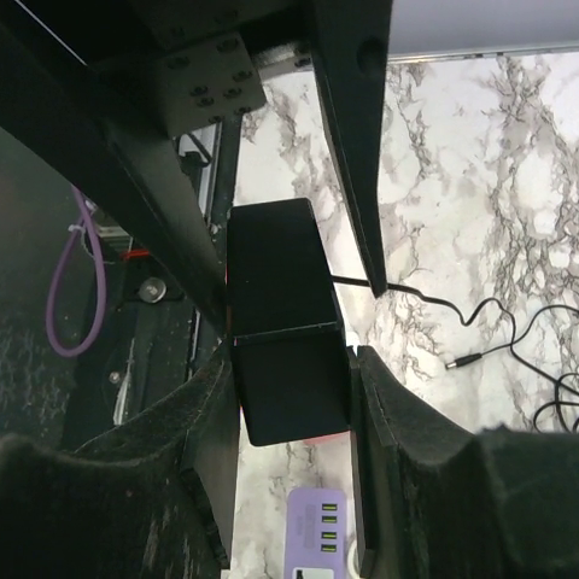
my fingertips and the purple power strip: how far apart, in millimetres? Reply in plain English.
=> The purple power strip sits 307 millimeters from the gripper's fingertips.
